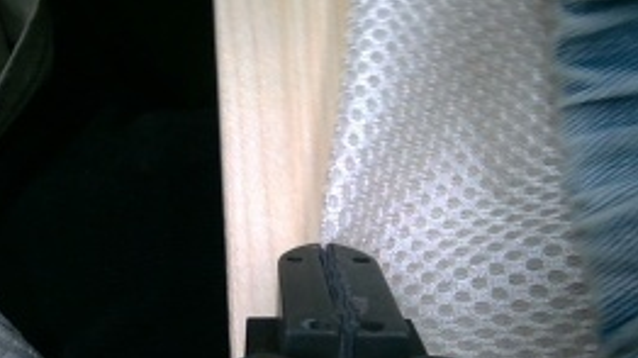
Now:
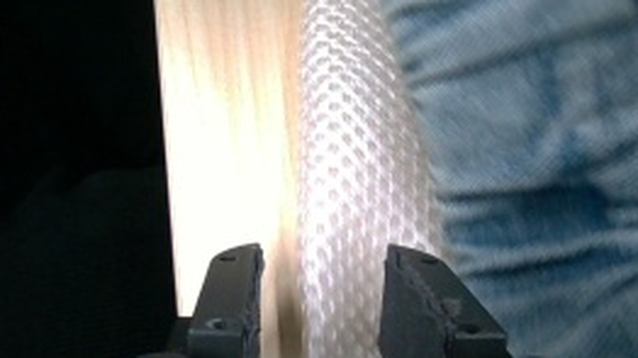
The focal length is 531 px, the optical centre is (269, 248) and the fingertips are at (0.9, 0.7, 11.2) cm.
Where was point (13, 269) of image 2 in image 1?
[70, 198]
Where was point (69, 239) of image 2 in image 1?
[122, 172]
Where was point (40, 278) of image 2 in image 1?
[95, 207]
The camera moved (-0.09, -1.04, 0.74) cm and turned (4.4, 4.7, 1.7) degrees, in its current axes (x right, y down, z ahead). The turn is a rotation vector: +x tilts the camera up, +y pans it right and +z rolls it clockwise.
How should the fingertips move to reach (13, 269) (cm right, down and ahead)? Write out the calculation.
In image 1: (70, 198)
Lens distortion: small
With the camera's turn undone = (70, 198) rotated by (-4.4, -4.7, -1.7) degrees = (19, 245)
Shift in y = 245 − 269 = -24 px
Pixels from centre = 245 − 248 = -3 px
Depth = (focal length × move down − pixels from centre × move ahead) / shift = (531 × (-1.04) − (-3) × 0.74) / (-24) = (-552.24 − (-2.22)) / (-24) = -550.02 / (-24) = 22.9 cm
Right of the camera = (x − centre x) × depth / focal length = (13 − 269) × 22.9 / 531 = -11.0 cm
Down from the camera = (y − centre y) × depth / focal length = (269 − 248) × 22.9 / 531 = 0.9 cm
From the fingertips = (right, down, depth) − fingertips = (-11.0, 0.9, 22.9) − (0.9, 0.7, 11.2) = (-11.9, 0.2, 11.7) cm
Between the fingers? no
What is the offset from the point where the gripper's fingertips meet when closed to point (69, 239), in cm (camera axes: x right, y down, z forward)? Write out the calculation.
In image 1: (122, 172)
Lens distortion: small
With the camera's turn undone = (122, 172) rotated by (-4.4, -4.7, -1.7) degrees = (74, 217)
Shift in y = 217 − 239 = -22 px
Pixels from centre = 217 − 248 = -31 px
Depth = (focal length × move down − pixels from centre × move ahead) / shift = (531 × (-1.04) − (-31) × 0.74) / (-22) = (-552.24 − (-22.94)) / (-22) = -529.3 / (-22) = 24.1 cm
Right of the camera = (x − centre x) × depth / focal length = (69 − 269) × 24.1 / 531 = -9.1 cm
Down from the camera = (y − centre y) × depth / focal length = (239 − 248) × 24.1 / 531 = -0.4 cm
From the fingertips = (right, down, depth) − fingertips = (-9.1, -0.4, 24.1) − (0.9, 0.7, 11.2) = (-10.0, -1.1, 12.9) cm
Between the fingers? no
